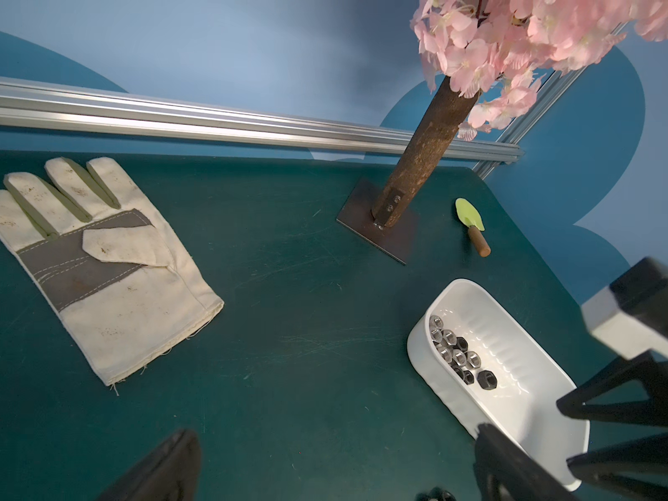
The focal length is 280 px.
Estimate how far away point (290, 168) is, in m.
0.476
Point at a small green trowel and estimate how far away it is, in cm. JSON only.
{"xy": [471, 221], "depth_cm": 59.5}
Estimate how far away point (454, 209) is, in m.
0.609
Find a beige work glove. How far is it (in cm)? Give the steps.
Position in the image: (100, 260)
Edge pixels: (50, 185), (168, 349)
Size in pixels = √((168 - 50)² + (349 - 185)²) = 202 px
Real size ≈ 22.0 cm
Depth = focal length × real size / size in pixels = 280 × 22.0 / 202 = 30.5 cm
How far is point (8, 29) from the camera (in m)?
0.267
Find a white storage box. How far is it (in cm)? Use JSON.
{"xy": [517, 347], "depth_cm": 42.4}
